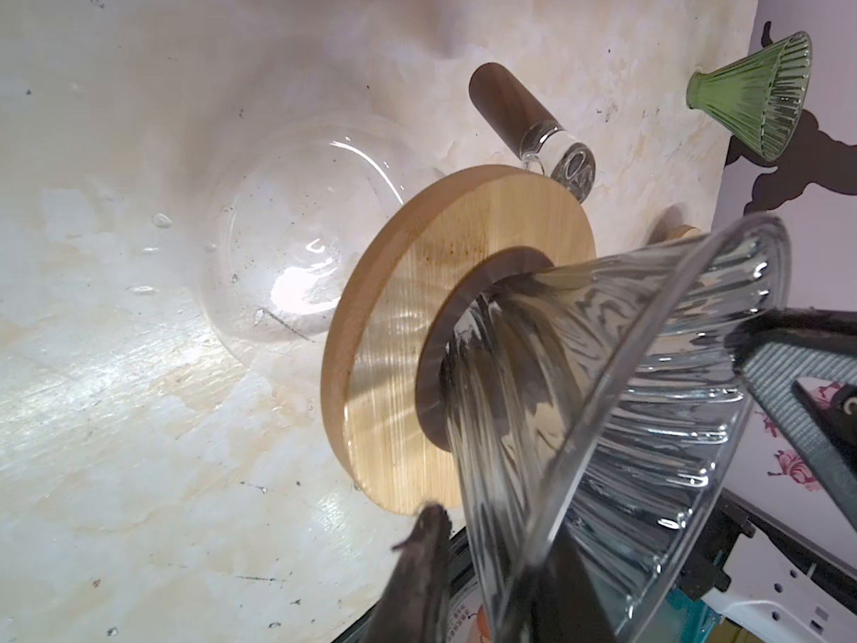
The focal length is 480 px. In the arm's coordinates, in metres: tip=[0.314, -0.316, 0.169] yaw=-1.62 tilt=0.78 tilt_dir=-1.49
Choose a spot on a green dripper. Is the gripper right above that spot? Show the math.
Green dripper: at (750, 94)
Going straight down, the gripper lands at: (376, 440)
Error right in the picture ≈ 0.388 m
Error up in the picture ≈ 0.059 m
Picture right, in the arm's axes = (cos(yaw), sin(yaw)) = (cos(-1.62), sin(-1.62)) = (-0.049, -0.999)
Picture up, in the arm's axes = (-sin(yaw), cos(yaw)) = (0.999, -0.049)
Move = error right × picture right + error up × picture up = 0.388 × (-0.049, -0.999) + 0.059 × (0.999, -0.049) = (0.040, -0.391) m
New position = tip + move = (0.314, -0.316) + (0.040, -0.391) = (0.354, -0.707) m
Distance to move = √(0.040² + (-0.391)²) = 0.393 m
Lined up (within 0.02 m)? 0.393 ≥ 0.02, so no
